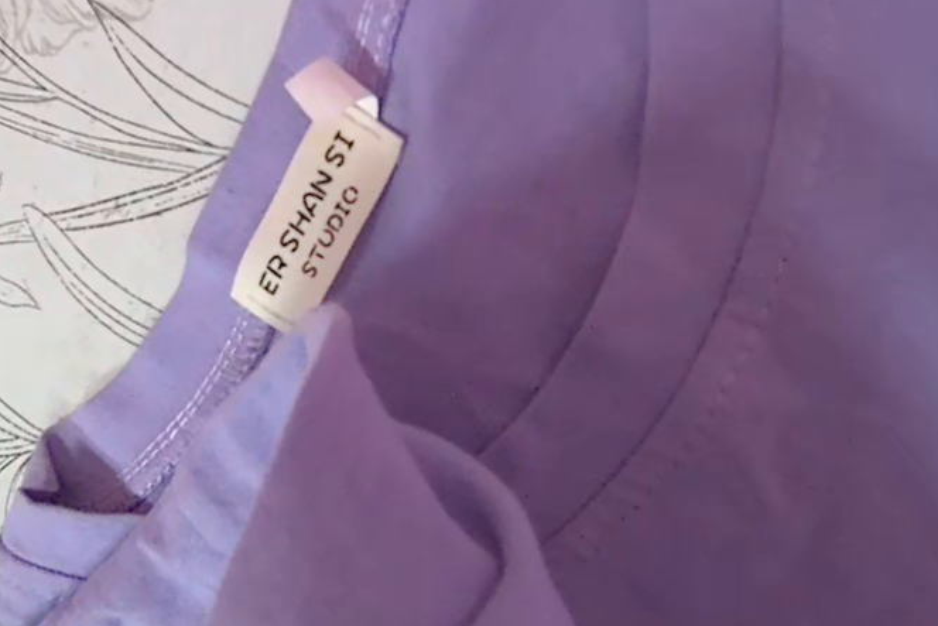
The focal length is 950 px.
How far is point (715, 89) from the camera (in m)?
0.135
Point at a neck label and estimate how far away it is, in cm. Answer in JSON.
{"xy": [317, 208], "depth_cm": 16.6}
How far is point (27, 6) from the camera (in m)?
0.197
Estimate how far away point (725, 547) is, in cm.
14.2
